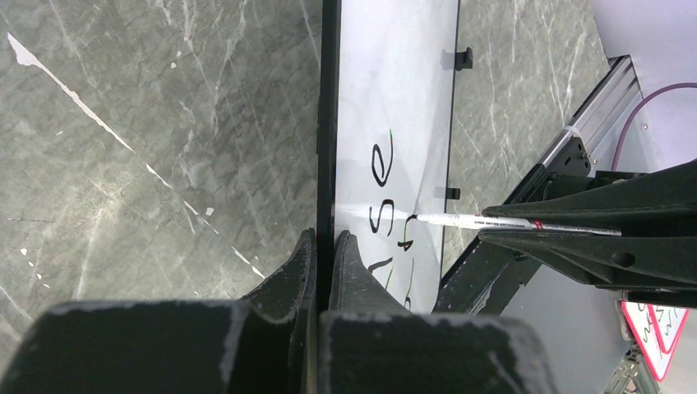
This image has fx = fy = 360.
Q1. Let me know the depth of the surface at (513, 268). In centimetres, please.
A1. 50.5

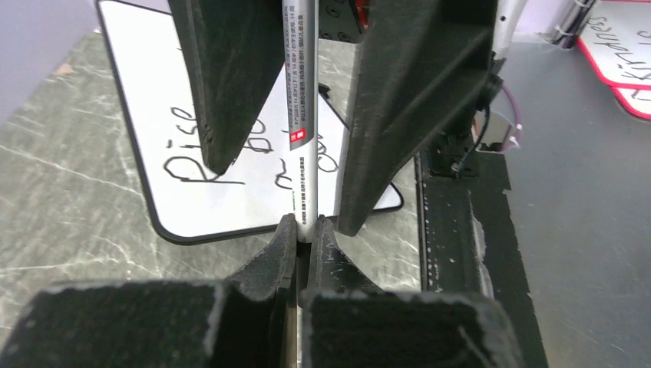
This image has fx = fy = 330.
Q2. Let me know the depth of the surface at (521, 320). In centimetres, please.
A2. 36.8

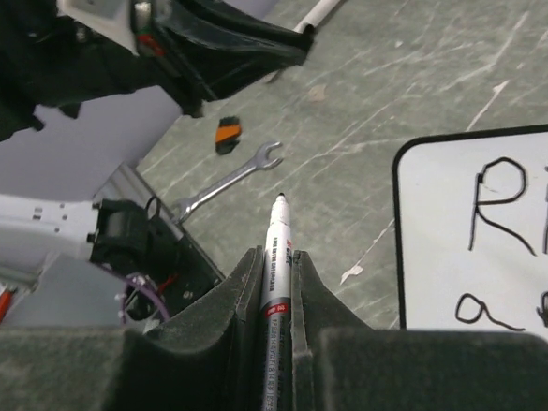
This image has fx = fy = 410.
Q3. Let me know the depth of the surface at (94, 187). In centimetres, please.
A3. 84.1

